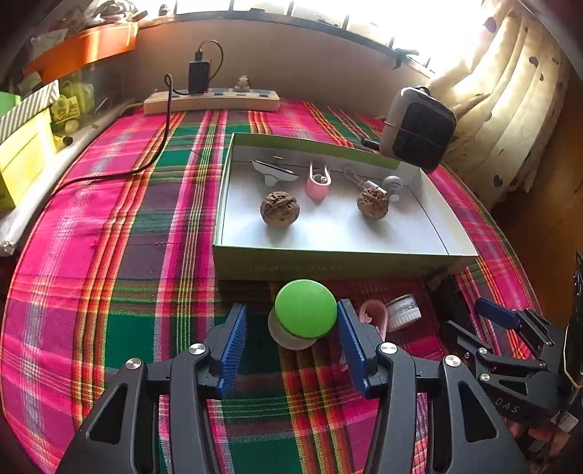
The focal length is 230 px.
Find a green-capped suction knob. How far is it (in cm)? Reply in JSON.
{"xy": [305, 308], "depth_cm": 11.0}
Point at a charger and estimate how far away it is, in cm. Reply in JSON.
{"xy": [198, 76], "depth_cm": 28.5}
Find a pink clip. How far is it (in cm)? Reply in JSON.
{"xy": [318, 184], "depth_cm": 19.8}
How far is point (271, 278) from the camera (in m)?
0.14
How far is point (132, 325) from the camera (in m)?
0.11
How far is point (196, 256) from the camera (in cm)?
14.9
